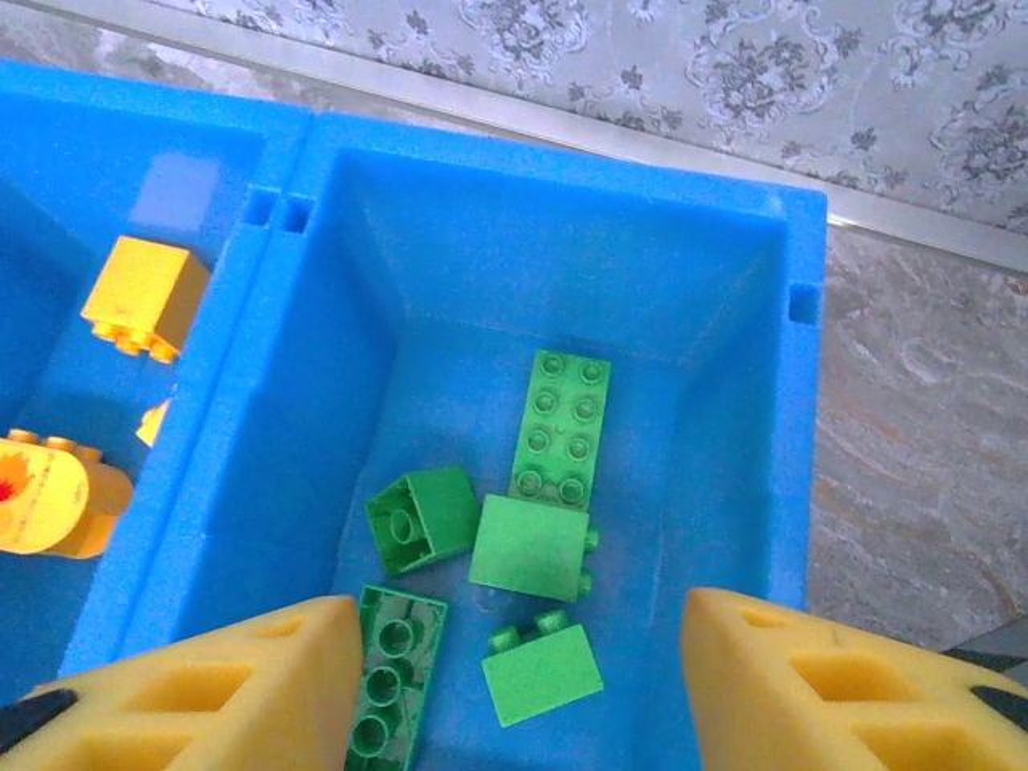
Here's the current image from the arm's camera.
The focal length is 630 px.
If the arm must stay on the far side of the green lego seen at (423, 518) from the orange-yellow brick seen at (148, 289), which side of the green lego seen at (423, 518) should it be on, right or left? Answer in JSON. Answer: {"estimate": "right"}
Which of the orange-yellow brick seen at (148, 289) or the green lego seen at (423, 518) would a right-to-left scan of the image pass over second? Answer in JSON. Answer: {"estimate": "the orange-yellow brick"}
